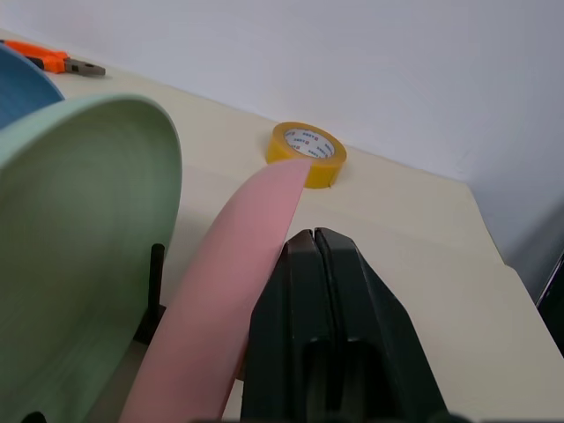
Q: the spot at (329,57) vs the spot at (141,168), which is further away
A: the spot at (329,57)
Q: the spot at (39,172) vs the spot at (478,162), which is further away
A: the spot at (478,162)
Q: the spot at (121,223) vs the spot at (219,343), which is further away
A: the spot at (121,223)
